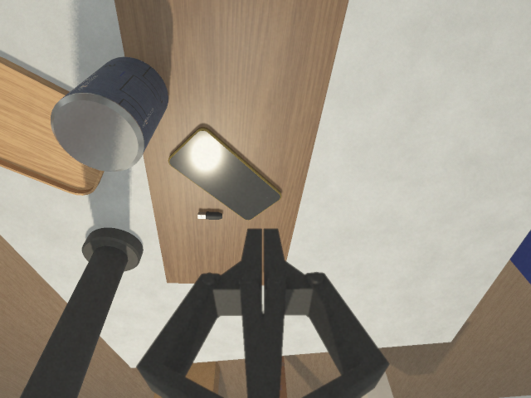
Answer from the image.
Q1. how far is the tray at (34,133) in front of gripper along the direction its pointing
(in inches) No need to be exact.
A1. 9

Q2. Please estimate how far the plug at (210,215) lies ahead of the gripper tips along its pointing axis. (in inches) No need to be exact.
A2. 9

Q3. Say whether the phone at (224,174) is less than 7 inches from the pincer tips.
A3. No.

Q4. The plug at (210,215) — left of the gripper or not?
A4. Yes.

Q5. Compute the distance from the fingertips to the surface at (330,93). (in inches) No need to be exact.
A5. 10

